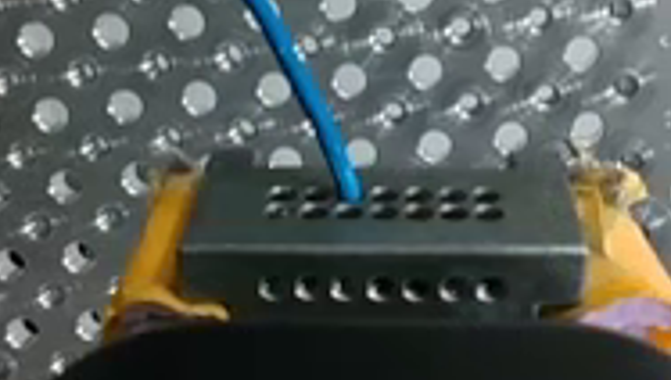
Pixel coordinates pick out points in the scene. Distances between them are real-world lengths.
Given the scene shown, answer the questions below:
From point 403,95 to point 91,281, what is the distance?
107 millimetres

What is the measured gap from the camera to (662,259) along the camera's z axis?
1.023ft

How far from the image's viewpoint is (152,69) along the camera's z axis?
0.310 meters

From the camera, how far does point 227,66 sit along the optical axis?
30.9 centimetres

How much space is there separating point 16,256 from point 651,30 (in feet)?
0.642

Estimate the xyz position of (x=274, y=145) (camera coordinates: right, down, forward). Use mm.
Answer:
(-18, -13, 311)

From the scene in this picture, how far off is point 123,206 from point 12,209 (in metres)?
0.033

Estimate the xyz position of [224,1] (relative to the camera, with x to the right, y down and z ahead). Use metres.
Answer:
(-0.030, -0.052, 0.296)

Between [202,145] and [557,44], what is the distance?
0.342ft

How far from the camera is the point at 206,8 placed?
1.000 feet

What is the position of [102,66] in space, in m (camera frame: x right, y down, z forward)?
(-0.066, -0.035, 0.309)

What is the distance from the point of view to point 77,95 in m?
0.311

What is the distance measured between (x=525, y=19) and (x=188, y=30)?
9.5 centimetres

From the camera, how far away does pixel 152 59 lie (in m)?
0.310

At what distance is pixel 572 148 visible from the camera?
307mm

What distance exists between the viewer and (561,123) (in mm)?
305

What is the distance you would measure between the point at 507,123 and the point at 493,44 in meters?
0.023

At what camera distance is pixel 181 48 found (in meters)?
0.309
